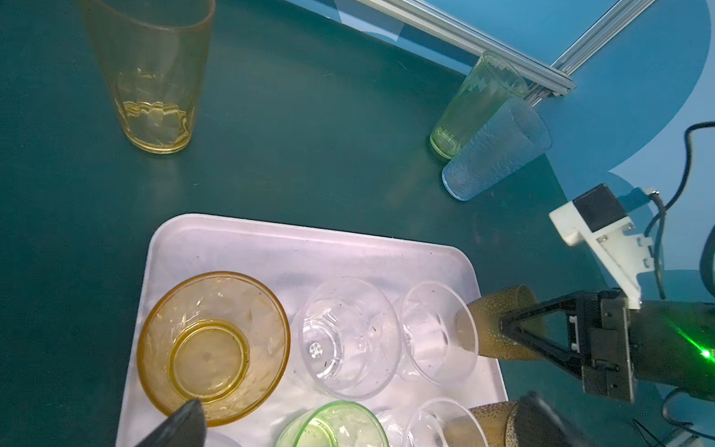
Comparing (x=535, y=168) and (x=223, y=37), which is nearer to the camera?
(x=223, y=37)

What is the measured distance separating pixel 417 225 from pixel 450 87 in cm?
35.1

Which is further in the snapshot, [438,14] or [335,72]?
[438,14]

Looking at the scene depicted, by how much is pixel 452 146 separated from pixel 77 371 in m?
0.493

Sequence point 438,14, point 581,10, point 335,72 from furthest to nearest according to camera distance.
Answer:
point 581,10 → point 438,14 → point 335,72

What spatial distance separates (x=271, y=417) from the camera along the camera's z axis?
0.249m

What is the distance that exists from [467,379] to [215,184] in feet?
1.087

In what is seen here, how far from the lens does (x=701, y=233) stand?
1.751 ft

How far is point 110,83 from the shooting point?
0.776 ft

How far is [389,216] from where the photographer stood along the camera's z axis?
40.5 cm

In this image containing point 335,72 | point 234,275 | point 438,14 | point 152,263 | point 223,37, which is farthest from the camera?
point 438,14

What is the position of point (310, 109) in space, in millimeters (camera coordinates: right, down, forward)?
(-63, -140, 416)

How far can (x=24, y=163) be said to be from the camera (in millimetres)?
245

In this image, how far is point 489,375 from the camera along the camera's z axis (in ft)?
1.218

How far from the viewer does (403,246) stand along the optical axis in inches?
15.33

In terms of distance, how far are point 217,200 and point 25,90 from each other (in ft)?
0.561

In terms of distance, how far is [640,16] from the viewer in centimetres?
64.0

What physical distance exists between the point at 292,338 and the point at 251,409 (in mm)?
110

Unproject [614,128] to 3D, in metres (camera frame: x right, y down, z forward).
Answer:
(0.550, -0.189, 0.659)

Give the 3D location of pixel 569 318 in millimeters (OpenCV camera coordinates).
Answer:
(179, 75, 257)

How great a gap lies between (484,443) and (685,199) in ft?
2.043

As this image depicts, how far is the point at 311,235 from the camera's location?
1.099 ft
